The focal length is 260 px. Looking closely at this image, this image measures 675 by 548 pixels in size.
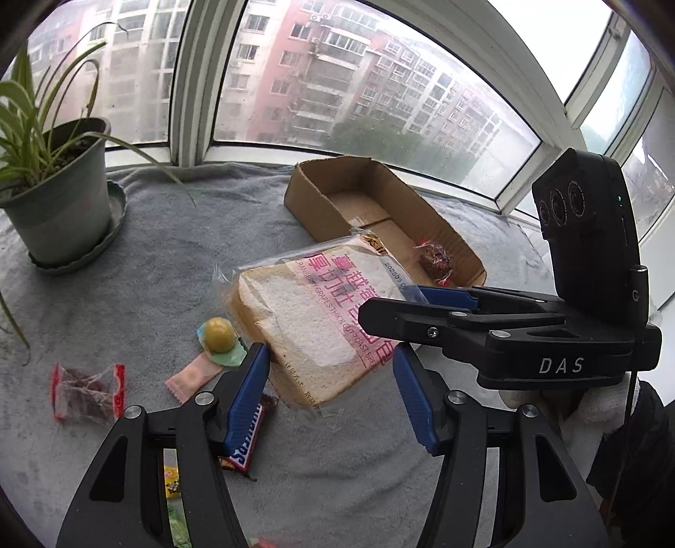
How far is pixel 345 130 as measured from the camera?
1.323 ft

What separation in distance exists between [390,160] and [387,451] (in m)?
0.506

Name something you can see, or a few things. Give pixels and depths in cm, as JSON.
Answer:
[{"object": "yellow sweet", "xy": [217, 335], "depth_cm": 19.2}, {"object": "pink wrapper", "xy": [194, 377], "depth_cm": 17.5}]

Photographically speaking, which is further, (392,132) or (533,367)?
(392,132)

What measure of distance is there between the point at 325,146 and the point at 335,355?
0.407m

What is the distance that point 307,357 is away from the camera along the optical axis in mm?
115

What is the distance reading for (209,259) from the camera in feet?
0.808

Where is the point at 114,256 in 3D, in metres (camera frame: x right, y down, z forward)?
(-0.230, -0.026, 0.201)

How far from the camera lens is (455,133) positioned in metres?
0.463

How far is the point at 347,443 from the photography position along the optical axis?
190mm

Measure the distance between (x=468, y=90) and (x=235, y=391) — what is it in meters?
0.593

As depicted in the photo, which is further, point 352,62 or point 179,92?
point 352,62

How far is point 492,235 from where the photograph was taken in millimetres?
576

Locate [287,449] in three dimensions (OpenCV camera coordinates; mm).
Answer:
(-35, 134, 171)

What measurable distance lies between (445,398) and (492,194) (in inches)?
33.62

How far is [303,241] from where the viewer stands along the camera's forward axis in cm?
31.0

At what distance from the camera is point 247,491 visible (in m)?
0.139
